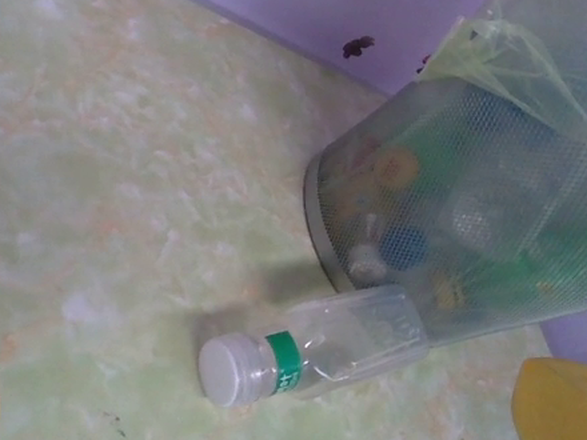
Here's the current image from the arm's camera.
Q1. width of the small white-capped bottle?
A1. 5.5 cm

